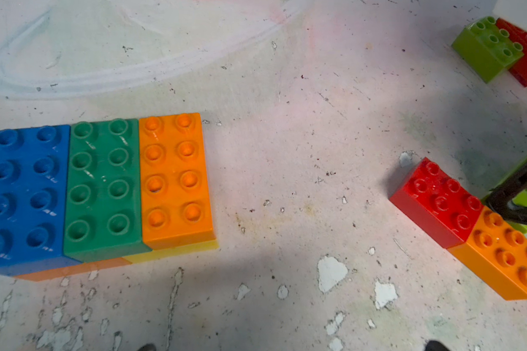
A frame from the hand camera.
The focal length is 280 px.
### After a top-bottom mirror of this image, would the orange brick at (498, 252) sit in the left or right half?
right

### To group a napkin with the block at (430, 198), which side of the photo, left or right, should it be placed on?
right

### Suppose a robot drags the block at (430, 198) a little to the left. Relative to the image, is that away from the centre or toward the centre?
toward the centre

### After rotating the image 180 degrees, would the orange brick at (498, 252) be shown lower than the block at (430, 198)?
no

